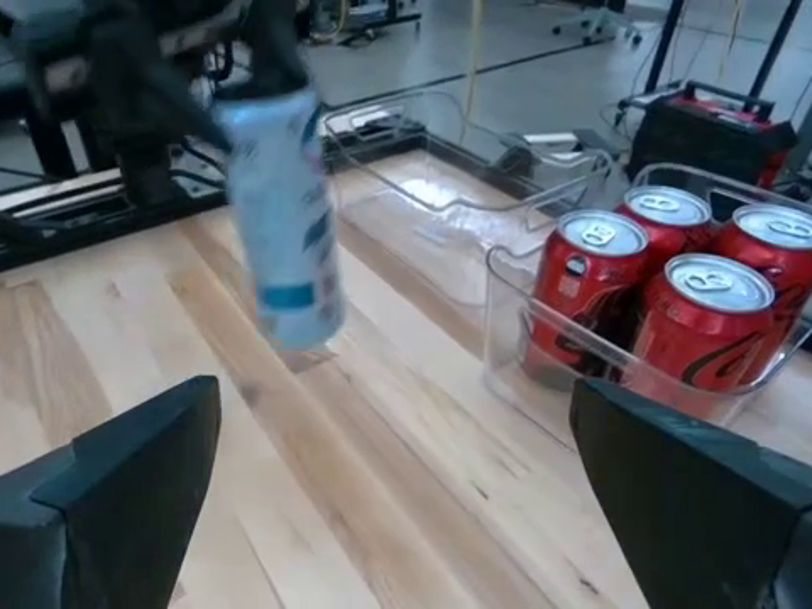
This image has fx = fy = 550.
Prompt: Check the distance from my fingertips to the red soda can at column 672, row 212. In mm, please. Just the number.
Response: 344

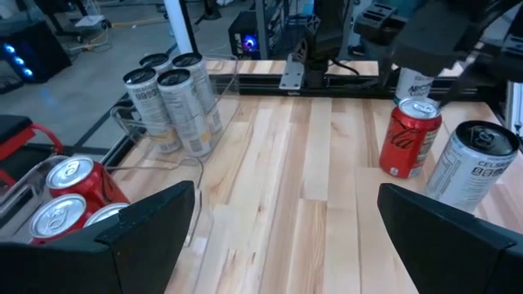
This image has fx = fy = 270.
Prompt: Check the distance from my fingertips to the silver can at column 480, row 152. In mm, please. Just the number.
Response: 254

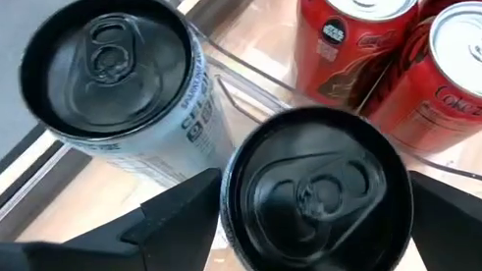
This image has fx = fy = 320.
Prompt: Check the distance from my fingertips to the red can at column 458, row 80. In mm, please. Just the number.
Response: 90

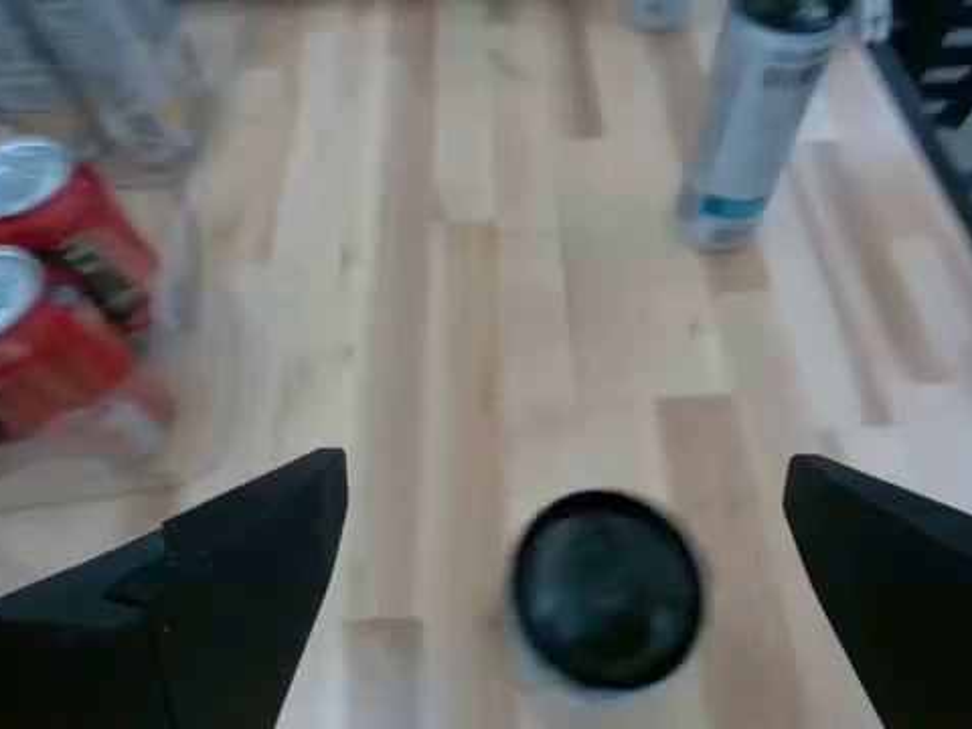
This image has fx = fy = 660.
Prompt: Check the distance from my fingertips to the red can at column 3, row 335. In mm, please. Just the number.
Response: 266

